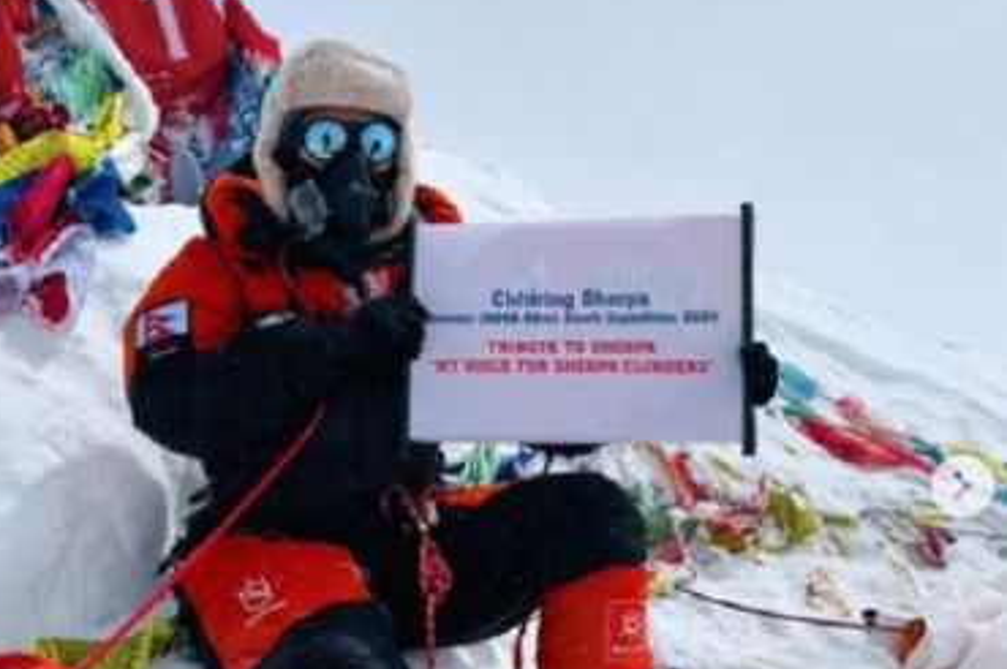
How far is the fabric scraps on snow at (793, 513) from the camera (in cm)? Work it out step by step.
Edge pixels: (771, 478), (803, 544)
True size ≈ 24.1 cm
Size in the image = √((803 - 771)² + (544 - 478)²) = 73 px
Focal length ≈ 1340 px
Depth = focal length · true size / size in the image = 1340 · 24.1 / 73 = 442.4 cm
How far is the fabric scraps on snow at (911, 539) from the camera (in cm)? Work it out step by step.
Edge pixels: (862, 510), (945, 566)
True size ≈ 33.9 cm
Size in the image = √((945 - 862)² + (566 - 510)²) = 100 px
Depth = focal length · true size / size in the image = 1340 · 33.9 / 100 = 454.3 cm
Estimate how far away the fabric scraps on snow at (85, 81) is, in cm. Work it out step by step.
Edge pixels: (56, 64), (100, 112)
True size ≈ 22.6 cm
Size in the image = √((100 - 56)² + (112 - 64)²) = 65 px
Depth = focal length · true size / size in the image = 1340 · 22.6 / 65 = 465.9 cm
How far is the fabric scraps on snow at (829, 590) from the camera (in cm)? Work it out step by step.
Edge pixels: (813, 569), (845, 617)
True size ≈ 16.9 cm
Size in the image = √((845 - 813)² + (617 - 569)²) = 58 px
Depth = focal length · true size / size in the image = 1340 · 16.9 / 58 = 390.4 cm
